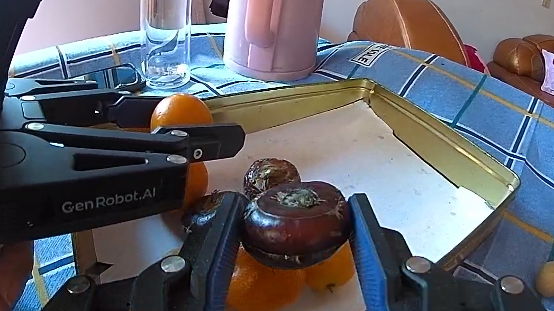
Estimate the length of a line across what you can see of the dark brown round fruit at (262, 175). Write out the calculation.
Real size ≈ 3.6 cm
Edges: (243, 183), (293, 165)
Apparent size = √((293 - 243)² + (183 - 165)²) = 53 px
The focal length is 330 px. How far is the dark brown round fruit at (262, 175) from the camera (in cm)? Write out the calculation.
Distance from the camera = focal length × real size / apparent size = 330 × 3.6 / 53 = 22.4 cm
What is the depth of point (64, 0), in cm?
109.5
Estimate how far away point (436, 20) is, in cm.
122.6
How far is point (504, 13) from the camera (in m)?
2.12
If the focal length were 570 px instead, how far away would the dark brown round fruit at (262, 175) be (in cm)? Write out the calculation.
Distance from the camera = focal length × real size / apparent size = 570 × 3.6 / 53 = 38.7 cm
